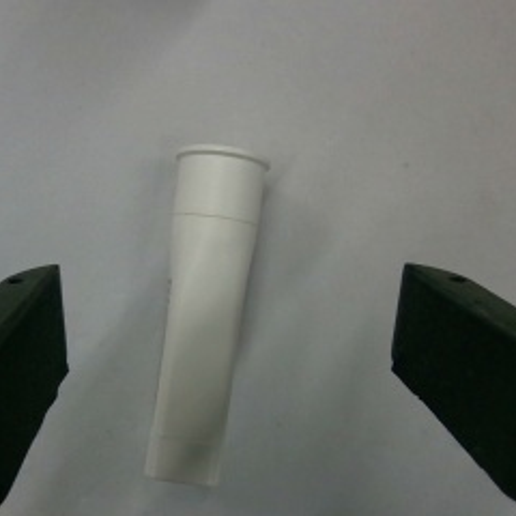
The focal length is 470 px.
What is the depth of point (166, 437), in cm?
12.8
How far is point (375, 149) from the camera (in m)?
0.151
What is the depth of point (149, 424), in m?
0.146
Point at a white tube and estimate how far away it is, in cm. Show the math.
Location: (207, 312)
Opposite edges: (189, 481), (224, 148)
Size in the image = sqrt((224 - 189)^2 + (481 - 148)^2) = 335 px
Actual size ≈ 9.1 cm
Depth = focal length * actual size / size in the image = 470 * 9.1 / 335 = 12.8 cm
